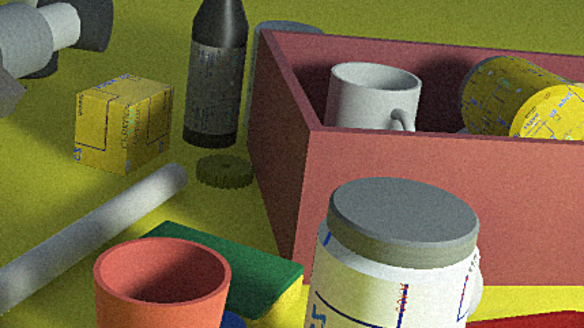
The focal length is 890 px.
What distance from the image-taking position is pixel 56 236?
0.62m

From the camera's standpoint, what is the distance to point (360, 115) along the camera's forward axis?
75.4 cm

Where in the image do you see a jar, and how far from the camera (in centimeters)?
[527, 102], 67.7 centimeters

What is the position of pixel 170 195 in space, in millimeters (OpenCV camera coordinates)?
(-98, 25, 740)

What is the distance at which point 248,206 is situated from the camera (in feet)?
2.49

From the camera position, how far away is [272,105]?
0.75 meters

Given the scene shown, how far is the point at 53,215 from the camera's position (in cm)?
70.5

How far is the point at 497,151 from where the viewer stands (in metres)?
0.63

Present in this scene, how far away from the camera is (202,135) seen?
2.819 ft

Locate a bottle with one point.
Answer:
(217,63)

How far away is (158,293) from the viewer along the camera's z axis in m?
0.49

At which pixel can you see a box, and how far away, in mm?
(123,124), 767 mm
